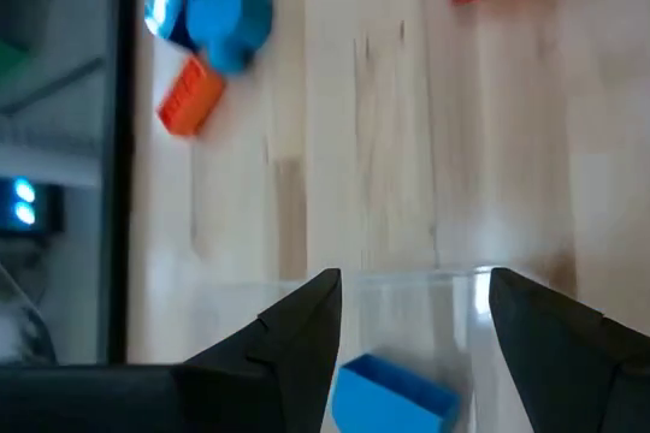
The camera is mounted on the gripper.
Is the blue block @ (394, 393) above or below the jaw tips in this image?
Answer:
Below.
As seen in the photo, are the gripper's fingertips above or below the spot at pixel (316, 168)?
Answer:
Below.
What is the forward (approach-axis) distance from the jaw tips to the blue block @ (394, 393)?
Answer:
6 centimetres.
